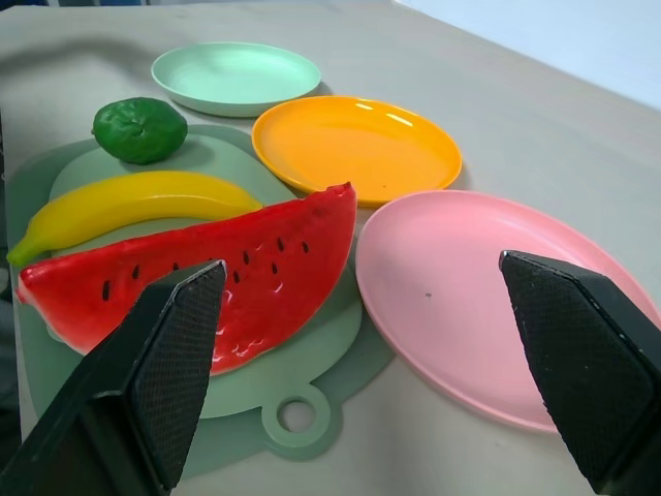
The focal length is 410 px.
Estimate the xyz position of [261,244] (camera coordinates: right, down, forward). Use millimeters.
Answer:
(-31, -2, 203)

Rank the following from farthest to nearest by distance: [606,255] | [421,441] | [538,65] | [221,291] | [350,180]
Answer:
1. [538,65]
2. [350,180]
3. [606,255]
4. [421,441]
5. [221,291]

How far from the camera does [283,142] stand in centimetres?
39.7

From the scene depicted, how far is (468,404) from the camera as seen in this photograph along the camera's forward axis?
20.0 cm

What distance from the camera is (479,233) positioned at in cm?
31.6

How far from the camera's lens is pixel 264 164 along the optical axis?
0.36 metres

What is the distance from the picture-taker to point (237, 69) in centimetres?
53.6

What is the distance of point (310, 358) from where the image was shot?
223 millimetres

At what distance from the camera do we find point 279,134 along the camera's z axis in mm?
404

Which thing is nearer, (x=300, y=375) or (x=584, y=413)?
(x=584, y=413)

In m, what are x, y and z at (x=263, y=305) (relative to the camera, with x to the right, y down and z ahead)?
(-0.031, 0.030, 0.209)

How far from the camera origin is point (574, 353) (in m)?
0.07

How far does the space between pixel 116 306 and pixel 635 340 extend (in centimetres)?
17.9

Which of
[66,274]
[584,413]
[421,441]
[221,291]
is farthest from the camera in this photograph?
[421,441]

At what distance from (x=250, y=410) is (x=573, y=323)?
16.5 cm

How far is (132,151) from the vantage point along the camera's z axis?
1.055 ft

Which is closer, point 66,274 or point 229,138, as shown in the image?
point 66,274

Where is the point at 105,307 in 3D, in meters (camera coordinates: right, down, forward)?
(-0.094, 0.026, 0.173)

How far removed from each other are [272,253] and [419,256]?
0.13 meters

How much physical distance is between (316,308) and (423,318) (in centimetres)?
7.0

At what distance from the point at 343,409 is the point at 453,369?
2.62 inches

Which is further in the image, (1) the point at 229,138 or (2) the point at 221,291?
(1) the point at 229,138

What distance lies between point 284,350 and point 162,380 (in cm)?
16.4
